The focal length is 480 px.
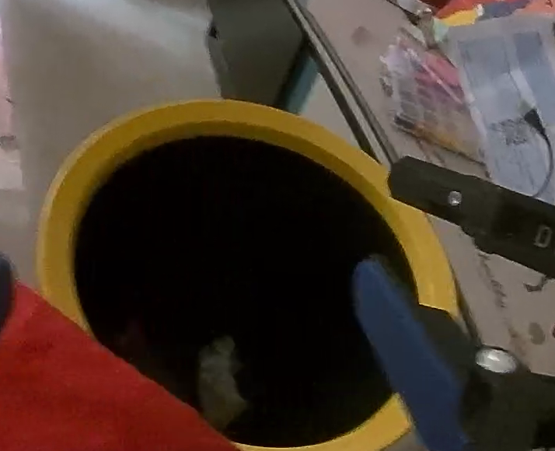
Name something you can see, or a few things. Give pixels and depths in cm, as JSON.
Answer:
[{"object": "yellow-rimmed bin", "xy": [112, 138], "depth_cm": 29.9}, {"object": "pale wrapper", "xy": [221, 379], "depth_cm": 39.1}, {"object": "red bedspread", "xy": [50, 425], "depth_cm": 13.0}]

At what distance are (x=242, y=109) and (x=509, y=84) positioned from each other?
18.25 inches

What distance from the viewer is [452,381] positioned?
81mm

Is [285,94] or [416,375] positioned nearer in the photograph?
[416,375]

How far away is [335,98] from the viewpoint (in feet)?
2.195

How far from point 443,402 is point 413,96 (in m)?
0.577

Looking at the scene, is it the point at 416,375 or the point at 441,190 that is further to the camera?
the point at 441,190

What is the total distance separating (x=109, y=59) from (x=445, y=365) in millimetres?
1273

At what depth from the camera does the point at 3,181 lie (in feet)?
2.719

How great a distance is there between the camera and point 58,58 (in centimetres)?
109.9

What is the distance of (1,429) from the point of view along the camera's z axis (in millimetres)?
122

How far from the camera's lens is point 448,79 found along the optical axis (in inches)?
25.80

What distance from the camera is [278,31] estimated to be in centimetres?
80.7

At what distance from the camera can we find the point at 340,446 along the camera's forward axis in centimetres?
23.0

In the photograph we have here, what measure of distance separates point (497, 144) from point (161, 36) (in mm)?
1057

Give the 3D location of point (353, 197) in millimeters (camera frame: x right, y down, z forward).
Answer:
(61, -21, 382)

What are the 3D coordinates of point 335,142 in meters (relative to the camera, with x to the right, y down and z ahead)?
(0.047, -0.065, 0.379)

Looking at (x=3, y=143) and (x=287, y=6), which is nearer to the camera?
(x=287, y=6)
